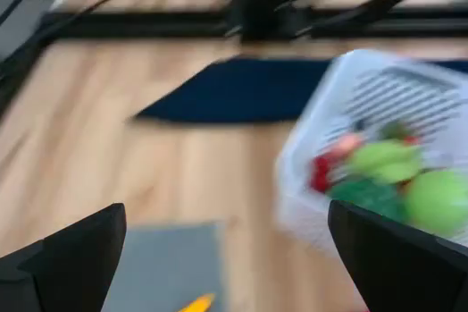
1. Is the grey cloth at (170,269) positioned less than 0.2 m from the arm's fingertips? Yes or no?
yes
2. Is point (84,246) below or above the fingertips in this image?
below
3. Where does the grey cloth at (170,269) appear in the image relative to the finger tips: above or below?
below
